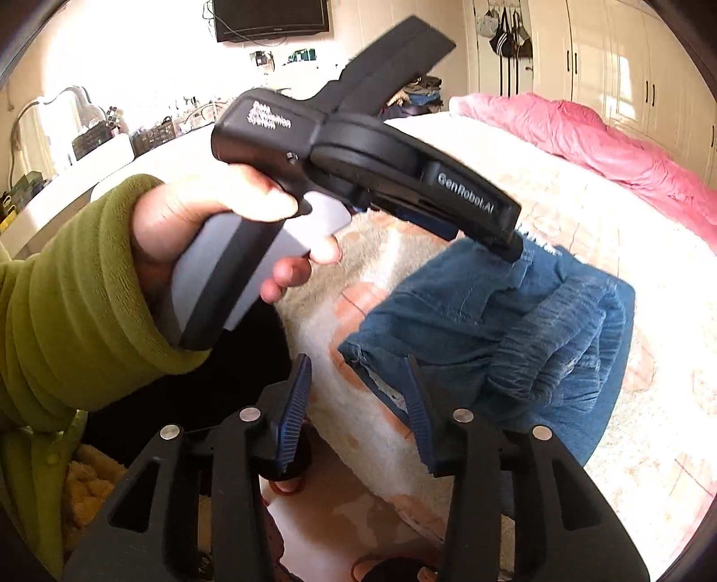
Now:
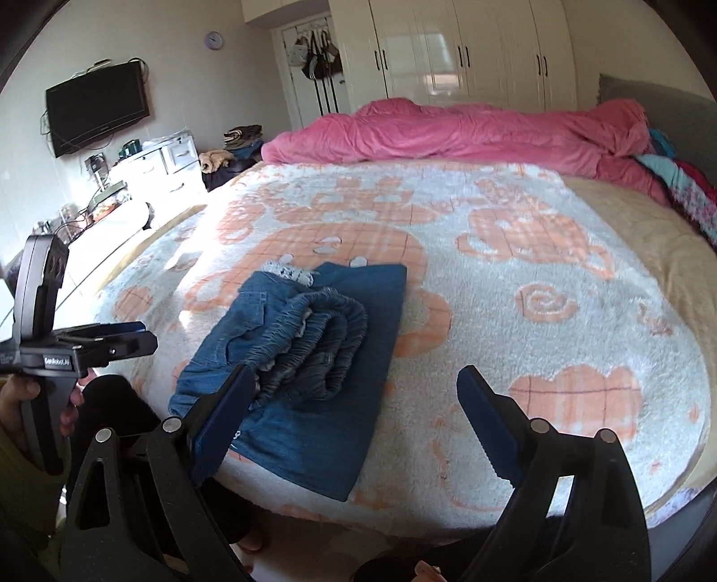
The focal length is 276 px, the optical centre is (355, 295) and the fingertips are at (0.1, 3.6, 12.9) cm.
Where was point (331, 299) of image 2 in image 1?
[613, 300]
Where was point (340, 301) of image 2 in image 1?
[618, 306]
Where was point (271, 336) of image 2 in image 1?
[558, 312]
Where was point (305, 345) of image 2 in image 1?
[583, 340]
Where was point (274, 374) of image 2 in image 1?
[556, 365]
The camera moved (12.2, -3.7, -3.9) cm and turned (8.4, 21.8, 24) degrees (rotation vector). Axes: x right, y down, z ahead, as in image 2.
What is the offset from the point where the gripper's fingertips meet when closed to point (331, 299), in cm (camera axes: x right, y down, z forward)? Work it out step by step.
Same point in image 1: (613, 300)
Lens distortion: too large to triangulate
Estimated depth ≈ 21.6 cm
Right of the camera = (x − centre x) × depth ÷ focal length = (331 − 355) × 21.6 ÷ 276 = -1.9 cm
Down from the camera = (y − centre y) × depth ÷ focal length = (299 − 295) × 21.6 ÷ 276 = 0.3 cm
Offset = (right, down, depth) − fingertips = (-1.9, 0.3, 21.6) − (0.1, 3.6, 12.9) = (-2.0, -3.3, 8.7) cm
Is that point where the fingertips would close? no
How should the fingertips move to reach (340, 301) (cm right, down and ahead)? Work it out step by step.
Same point in image 1: (618, 306)
Lens distortion: too large to triangulate
Estimated depth ≈ 22.0 cm
Right of the camera = (x − centre x) × depth ÷ focal length = (340 − 355) × 22.0 ÷ 276 = -1.2 cm
Down from the camera = (y − centre y) × depth ÷ focal length = (301 − 295) × 22.0 ÷ 276 = 0.5 cm
Offset = (right, down, depth) − fingertips = (-1.2, 0.5, 22.0) − (0.1, 3.6, 12.9) = (-1.3, -3.1, 9.1) cm
Is that point where the fingertips would close? no
